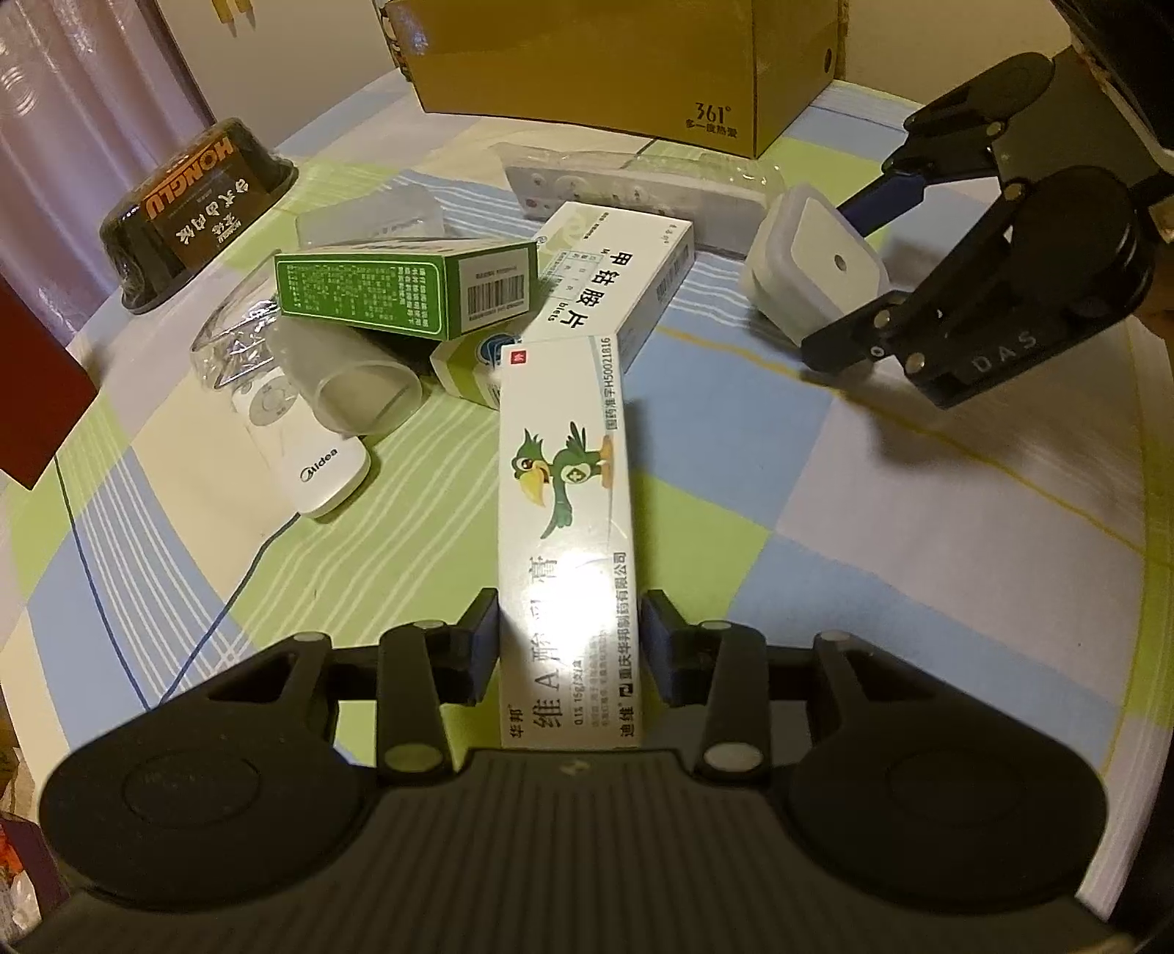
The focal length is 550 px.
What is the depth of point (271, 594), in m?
0.200
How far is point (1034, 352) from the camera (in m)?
0.099
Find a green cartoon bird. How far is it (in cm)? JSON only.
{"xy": [572, 465], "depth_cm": 15.4}
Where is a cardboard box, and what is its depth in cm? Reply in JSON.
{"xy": [715, 74], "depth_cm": 26.3}
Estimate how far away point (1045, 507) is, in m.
0.160
